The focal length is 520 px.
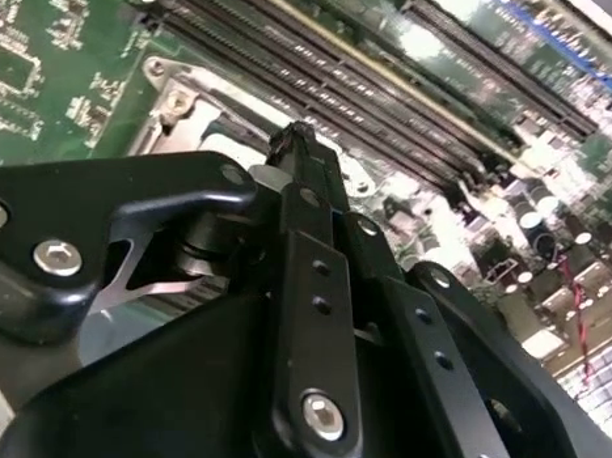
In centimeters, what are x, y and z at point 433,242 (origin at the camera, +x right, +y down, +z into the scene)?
(5.5, 0.6, 23.3)

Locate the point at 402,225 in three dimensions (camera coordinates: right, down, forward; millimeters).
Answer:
(41, -2, 223)

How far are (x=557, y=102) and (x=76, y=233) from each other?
172 millimetres

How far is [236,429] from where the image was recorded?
0.067 metres

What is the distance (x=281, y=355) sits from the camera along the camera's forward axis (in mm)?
72

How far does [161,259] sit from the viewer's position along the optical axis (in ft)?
0.362

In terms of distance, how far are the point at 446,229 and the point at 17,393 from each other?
0.198 meters

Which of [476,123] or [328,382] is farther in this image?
[476,123]

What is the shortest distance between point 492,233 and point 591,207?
0.138 feet

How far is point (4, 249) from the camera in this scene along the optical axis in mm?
68

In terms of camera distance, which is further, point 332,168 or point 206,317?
point 332,168

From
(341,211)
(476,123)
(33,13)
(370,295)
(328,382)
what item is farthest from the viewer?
(476,123)

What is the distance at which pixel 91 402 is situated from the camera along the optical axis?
0.060 m

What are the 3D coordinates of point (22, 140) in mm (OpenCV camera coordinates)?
(-113, -35, 198)

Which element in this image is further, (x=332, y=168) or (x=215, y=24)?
(x=215, y=24)

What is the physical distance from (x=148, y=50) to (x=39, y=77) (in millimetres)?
43

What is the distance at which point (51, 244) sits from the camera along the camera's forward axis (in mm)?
73

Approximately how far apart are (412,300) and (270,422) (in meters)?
0.044

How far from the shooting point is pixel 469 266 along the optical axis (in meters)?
0.248

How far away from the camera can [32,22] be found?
0.170 m

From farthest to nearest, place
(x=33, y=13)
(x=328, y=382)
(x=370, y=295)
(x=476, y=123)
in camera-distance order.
(x=476, y=123) → (x=33, y=13) → (x=370, y=295) → (x=328, y=382)

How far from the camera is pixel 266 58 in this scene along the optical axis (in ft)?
0.588

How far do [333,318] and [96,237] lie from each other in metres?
0.040
